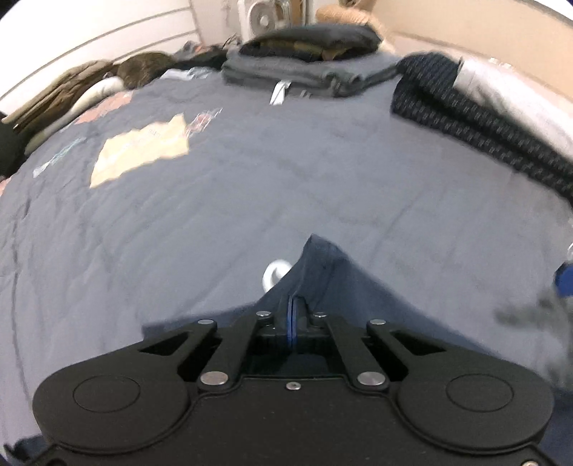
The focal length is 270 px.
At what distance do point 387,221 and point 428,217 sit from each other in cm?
4.4

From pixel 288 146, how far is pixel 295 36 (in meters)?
0.31

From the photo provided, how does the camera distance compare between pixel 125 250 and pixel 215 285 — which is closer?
pixel 215 285

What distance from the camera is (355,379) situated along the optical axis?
0.06 meters

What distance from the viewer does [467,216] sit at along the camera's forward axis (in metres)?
0.23

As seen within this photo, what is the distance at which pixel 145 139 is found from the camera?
41.2 cm

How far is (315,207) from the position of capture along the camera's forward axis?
0.828ft

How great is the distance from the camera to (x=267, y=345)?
9.6 centimetres

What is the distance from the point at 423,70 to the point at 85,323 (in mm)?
502

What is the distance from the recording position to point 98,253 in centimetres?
23.3

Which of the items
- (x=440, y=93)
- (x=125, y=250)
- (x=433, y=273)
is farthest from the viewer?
(x=440, y=93)

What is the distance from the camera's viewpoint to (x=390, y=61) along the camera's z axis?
485 millimetres

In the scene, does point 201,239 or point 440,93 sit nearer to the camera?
point 201,239

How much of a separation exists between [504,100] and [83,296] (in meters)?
0.55

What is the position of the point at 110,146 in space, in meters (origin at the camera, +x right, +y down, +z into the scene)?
(-0.363, -0.180, 0.420)

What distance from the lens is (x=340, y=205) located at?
0.825 feet

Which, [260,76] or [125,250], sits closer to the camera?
[125,250]

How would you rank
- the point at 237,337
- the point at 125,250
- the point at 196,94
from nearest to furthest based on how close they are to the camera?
the point at 237,337 < the point at 125,250 < the point at 196,94

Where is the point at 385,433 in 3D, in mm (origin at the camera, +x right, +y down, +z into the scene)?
(18, 39, 41)

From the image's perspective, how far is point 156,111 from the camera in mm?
515

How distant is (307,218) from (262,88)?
398 mm

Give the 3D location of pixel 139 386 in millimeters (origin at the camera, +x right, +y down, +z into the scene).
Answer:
(-38, 37, 50)

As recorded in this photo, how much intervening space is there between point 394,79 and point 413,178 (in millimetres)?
371
